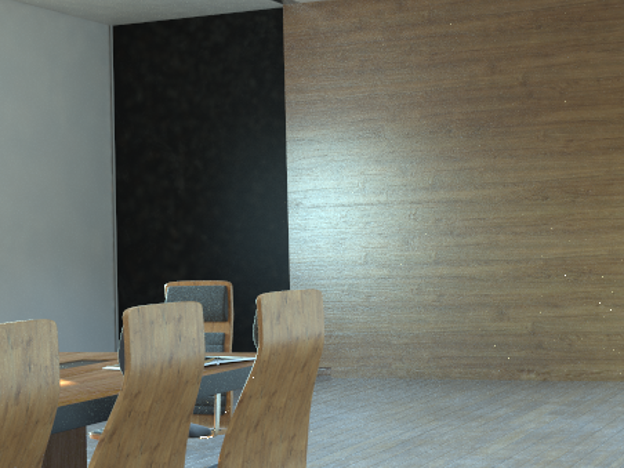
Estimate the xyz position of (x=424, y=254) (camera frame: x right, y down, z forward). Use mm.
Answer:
(1073, 197, 11605)

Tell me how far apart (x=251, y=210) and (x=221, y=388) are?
7.71 metres

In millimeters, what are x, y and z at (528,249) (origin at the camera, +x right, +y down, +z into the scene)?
(1989, 141, 11151)

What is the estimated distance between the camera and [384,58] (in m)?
11.8

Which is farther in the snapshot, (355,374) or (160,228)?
(160,228)

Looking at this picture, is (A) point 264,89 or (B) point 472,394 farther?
(A) point 264,89

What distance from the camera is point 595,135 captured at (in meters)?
10.9

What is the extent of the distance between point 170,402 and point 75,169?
9207 mm

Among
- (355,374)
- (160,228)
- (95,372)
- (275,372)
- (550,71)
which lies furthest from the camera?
(160,228)

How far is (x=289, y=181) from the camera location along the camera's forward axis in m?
12.2

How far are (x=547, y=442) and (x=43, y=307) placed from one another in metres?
6.12

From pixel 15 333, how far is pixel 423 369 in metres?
8.88

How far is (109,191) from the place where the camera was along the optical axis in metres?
13.2

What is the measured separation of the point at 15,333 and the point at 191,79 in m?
10.1

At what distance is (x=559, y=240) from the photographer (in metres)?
11.0

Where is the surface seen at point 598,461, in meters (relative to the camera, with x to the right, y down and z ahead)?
(1.64, 1.31, 6.94)

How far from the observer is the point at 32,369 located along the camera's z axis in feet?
9.83

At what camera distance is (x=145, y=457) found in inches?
148

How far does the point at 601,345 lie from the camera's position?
428 inches

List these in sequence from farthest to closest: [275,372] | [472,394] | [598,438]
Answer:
[472,394] > [598,438] > [275,372]

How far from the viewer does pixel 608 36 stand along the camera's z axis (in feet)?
35.5

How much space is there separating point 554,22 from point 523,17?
0.30m

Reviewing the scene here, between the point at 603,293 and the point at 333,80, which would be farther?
the point at 333,80
